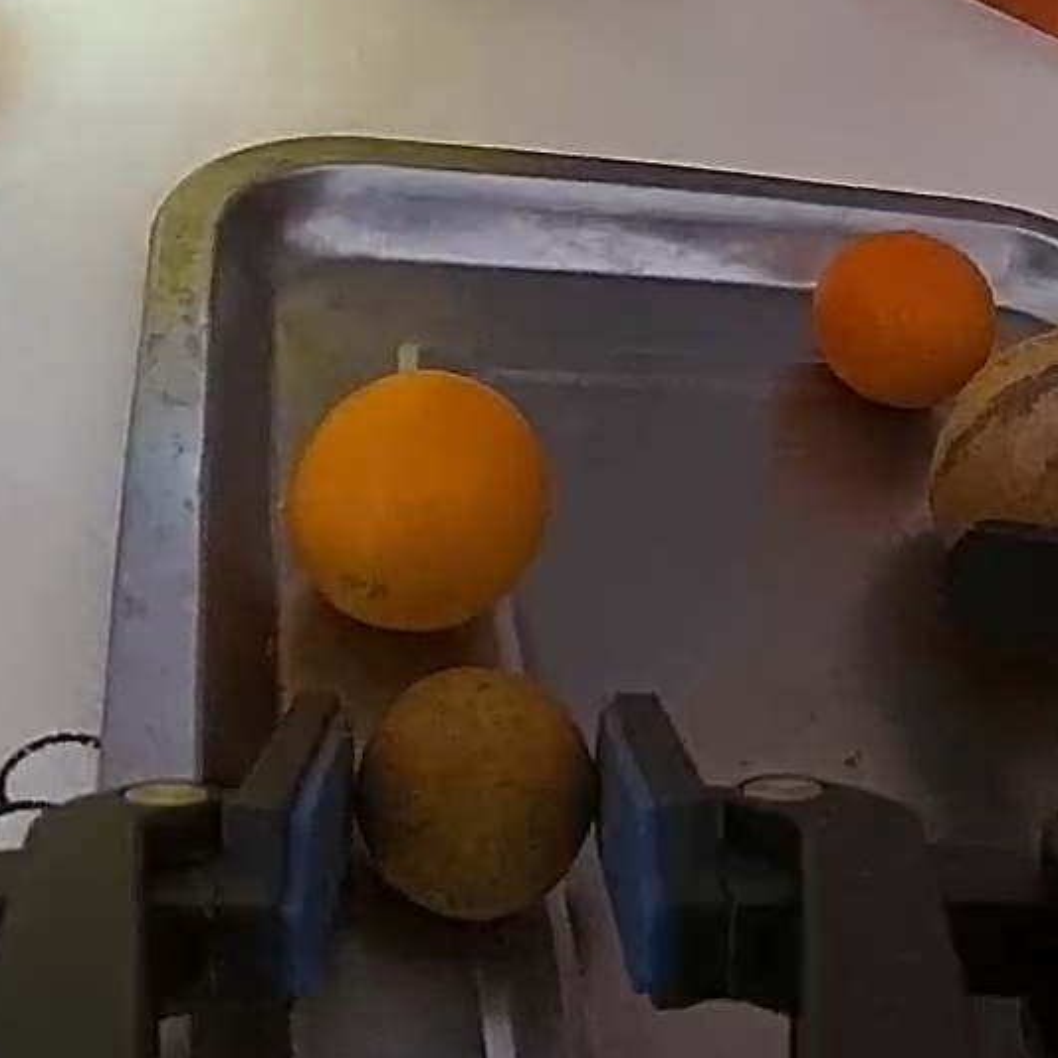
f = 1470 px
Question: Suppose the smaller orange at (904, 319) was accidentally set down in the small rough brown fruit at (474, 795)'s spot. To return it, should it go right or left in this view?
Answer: right

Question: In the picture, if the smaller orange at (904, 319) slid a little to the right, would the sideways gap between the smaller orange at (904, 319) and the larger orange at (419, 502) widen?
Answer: yes

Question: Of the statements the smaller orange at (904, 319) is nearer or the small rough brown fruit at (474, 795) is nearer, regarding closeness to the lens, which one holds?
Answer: the small rough brown fruit is nearer

